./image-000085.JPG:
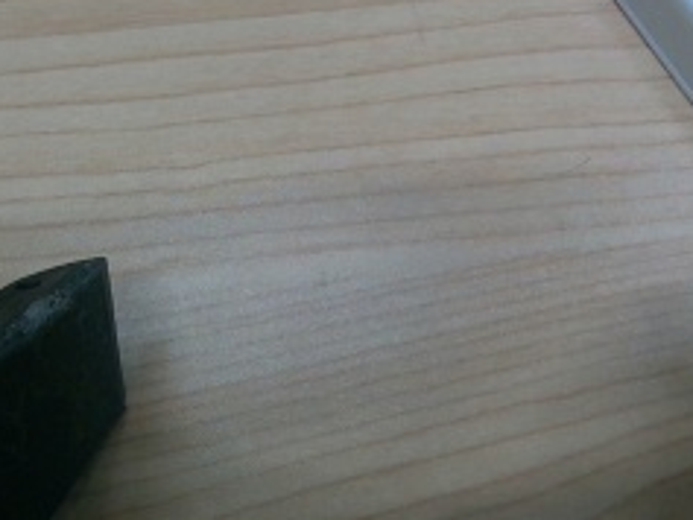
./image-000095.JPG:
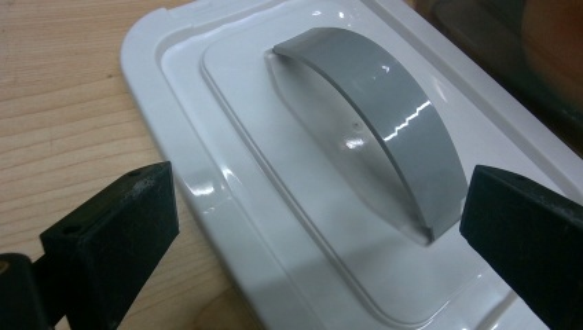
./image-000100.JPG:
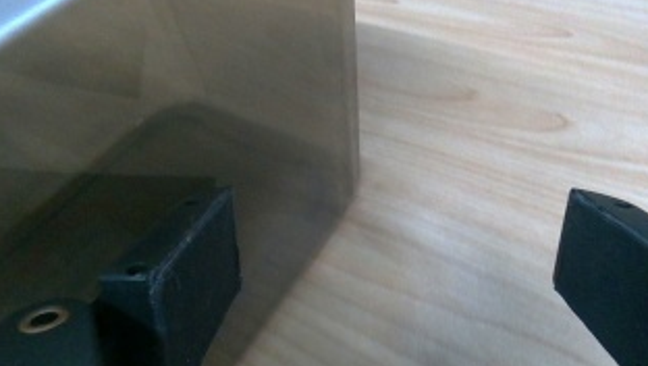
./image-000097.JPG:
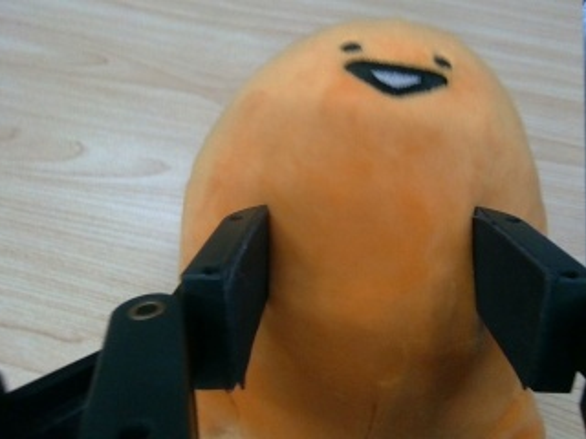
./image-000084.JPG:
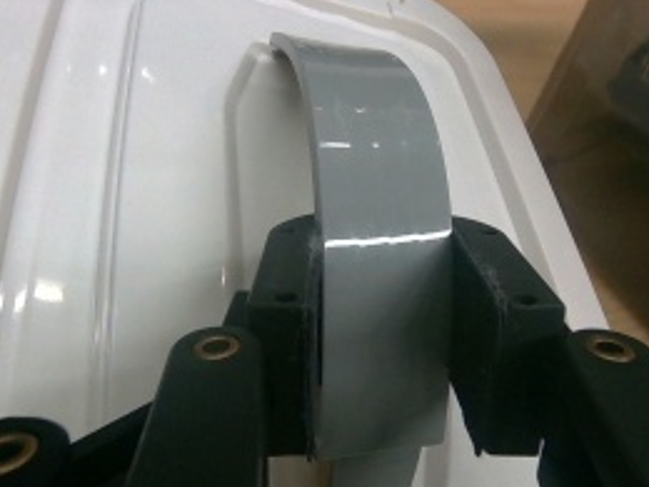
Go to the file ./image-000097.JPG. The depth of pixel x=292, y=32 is 26.0 cm.
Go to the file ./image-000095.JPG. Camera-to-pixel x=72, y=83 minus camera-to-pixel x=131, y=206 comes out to 9.1 cm.
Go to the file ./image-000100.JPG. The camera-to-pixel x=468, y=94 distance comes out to 20.7 cm.
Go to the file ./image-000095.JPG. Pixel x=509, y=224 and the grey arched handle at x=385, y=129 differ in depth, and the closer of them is pixel x=509, y=224.
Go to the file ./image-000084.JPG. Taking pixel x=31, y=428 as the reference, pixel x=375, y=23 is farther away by 16.6 cm.
